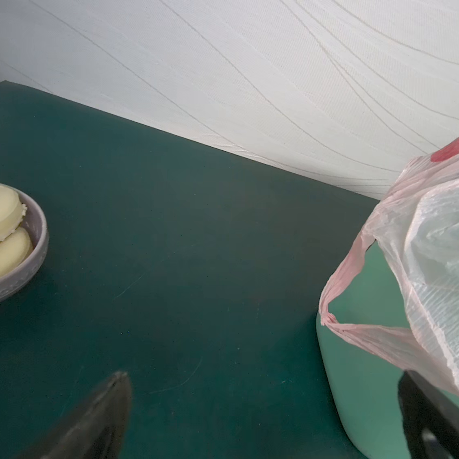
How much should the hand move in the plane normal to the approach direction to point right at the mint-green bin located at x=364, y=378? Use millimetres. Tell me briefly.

Go 98 millimetres to the right and 147 millimetres down.

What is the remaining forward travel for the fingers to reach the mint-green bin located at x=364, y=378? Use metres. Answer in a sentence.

The mint-green bin located at x=364, y=378 lies ahead of the gripper tips, along the gripper axis, by 0.115 metres.

